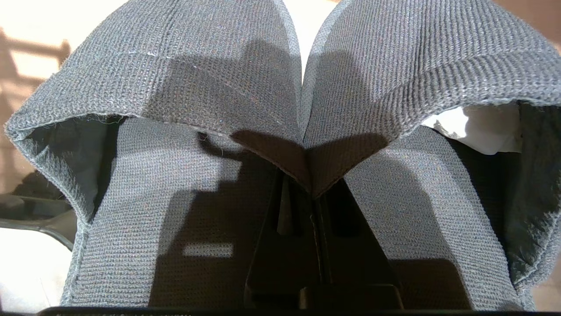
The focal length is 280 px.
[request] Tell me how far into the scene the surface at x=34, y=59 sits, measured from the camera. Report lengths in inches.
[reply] 17.8 inches.
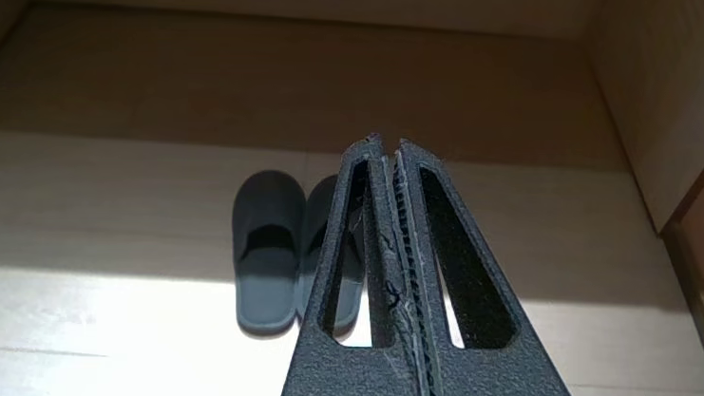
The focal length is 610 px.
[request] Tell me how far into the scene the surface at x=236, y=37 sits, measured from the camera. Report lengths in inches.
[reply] 47.9 inches.
